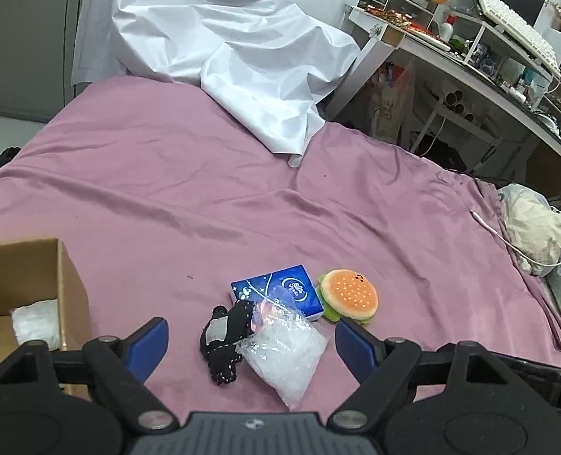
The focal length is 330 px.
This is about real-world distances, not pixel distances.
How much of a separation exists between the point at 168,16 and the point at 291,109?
0.34 metres

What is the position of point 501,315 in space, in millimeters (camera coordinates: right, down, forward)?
(337, 127, 409)

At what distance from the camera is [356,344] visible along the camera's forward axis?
0.12m

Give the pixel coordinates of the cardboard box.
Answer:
(71,285)

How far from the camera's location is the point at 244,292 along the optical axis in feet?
0.96

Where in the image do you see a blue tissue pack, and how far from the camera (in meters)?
(277,291), 0.298 meters

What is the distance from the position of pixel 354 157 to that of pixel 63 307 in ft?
1.64

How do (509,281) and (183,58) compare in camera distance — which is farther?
(183,58)

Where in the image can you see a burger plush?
(351, 298)

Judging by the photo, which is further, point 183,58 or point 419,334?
point 183,58

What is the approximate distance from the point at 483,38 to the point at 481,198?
2.135 feet

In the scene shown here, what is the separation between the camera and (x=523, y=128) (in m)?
1.11

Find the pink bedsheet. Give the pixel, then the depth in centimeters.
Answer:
[167, 195], 37.2 centimeters

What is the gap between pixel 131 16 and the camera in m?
0.51

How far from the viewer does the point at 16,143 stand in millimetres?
1000

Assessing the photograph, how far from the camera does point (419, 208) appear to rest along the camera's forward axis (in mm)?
517

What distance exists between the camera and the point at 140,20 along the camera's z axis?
20.61 inches

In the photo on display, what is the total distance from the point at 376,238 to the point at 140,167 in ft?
1.05

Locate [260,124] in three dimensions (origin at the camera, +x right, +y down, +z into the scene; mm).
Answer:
(-30, -166, 520)

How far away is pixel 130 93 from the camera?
20.08 inches

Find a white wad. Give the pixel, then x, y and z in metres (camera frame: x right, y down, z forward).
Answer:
(35, 325), at (-0.182, 0.072, 0.192)
